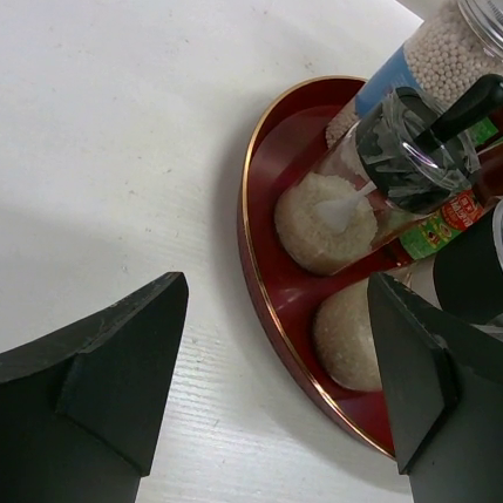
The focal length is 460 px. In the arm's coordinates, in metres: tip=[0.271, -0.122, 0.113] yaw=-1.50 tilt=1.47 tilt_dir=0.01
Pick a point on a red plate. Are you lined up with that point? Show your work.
Red plate: pixel (287, 142)
Where the gripper would land, going straight down: (167, 361)
Gap right in the picture ≈ 0.060 m
Gap up in the picture ≈ 0.165 m
Picture right, in the arm's axes = (cos(yaw), sin(yaw)) = (cos(-1.50), sin(-1.50)) = (0.071, -0.997)
Picture up, in the arm's axes = (-sin(yaw), cos(yaw)) = (0.997, 0.071)
Move = gap right × picture right + gap up × picture up = 0.060 × (0.071, -0.997) + 0.165 × (0.997, 0.071) = (0.169, -0.048) m
Goal = tip + move = (0.271, -0.122) + (0.169, -0.048) = (0.440, -0.170) m
Distance to move = √(0.169² + (-0.048)²) = 0.176 m
Lined up (within 0.02 m)? 0.176 ≥ 0.02, so no
